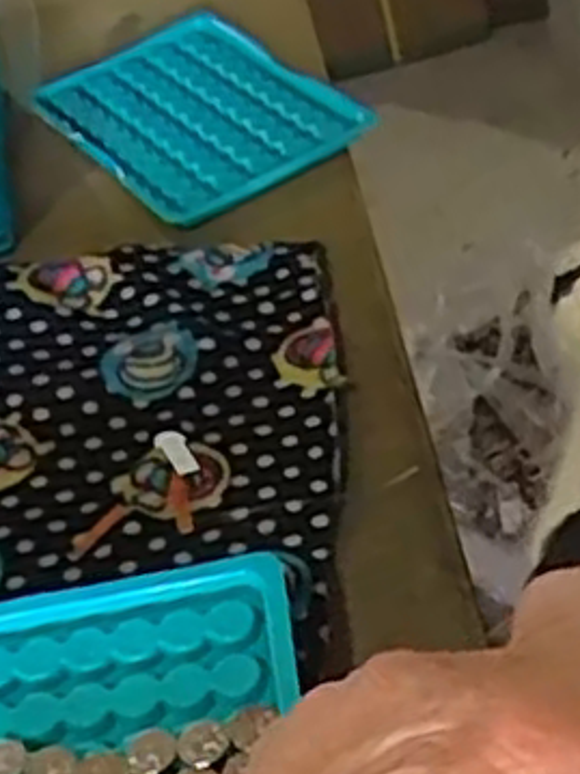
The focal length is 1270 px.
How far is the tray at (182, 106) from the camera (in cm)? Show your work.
Edge pixels: (33, 95), (374, 119)
Real size ~ 13.8 cm
Size in the image = sqrt((374 - 33)**2 + (119 - 95)**2) = 342 px
Depth = focal length * real size / size in the image = 1270 * 13.8 / 342 = 51.2 cm
